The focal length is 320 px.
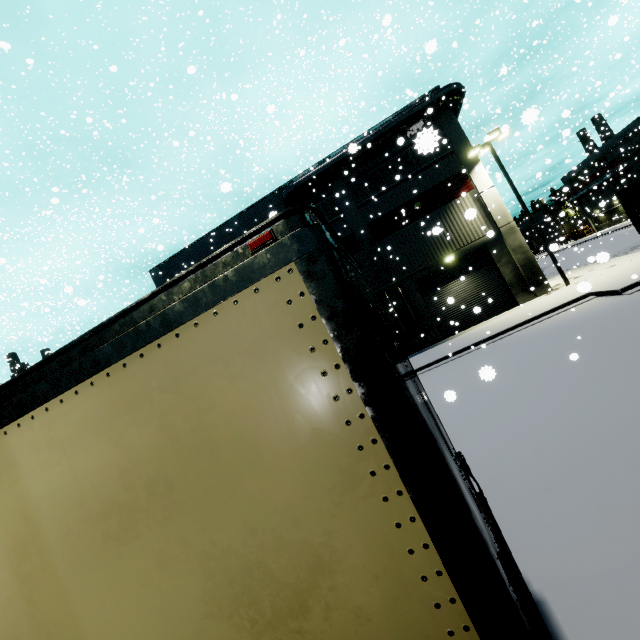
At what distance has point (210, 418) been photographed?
158 centimetres

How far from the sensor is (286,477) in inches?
58.7

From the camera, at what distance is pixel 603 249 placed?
2927 centimetres

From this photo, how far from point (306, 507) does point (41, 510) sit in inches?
63.3

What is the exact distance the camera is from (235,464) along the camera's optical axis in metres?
1.55

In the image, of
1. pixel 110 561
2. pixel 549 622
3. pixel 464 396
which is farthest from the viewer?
pixel 464 396

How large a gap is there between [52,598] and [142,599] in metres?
0.63

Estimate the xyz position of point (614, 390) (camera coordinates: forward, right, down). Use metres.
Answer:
(6.49, 5.97, 1.43)

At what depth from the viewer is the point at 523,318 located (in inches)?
623

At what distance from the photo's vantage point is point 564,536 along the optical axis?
393cm

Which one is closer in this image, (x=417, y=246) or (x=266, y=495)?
(x=266, y=495)

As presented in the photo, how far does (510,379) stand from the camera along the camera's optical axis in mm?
9711

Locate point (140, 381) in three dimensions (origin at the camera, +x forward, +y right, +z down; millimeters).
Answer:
(1663, -933, 320)

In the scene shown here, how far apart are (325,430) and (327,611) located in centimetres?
84

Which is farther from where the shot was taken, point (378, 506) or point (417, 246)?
point (417, 246)

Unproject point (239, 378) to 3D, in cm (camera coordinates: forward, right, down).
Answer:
(153, -39, 28)

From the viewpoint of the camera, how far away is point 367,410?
4.57 ft

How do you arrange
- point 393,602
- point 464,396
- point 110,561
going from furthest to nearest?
1. point 464,396
2. point 110,561
3. point 393,602

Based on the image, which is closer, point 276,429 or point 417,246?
point 276,429

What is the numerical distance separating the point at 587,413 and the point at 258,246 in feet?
24.6

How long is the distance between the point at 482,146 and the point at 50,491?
78.8 feet

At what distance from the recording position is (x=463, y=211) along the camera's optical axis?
20750 mm

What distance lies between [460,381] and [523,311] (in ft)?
28.5
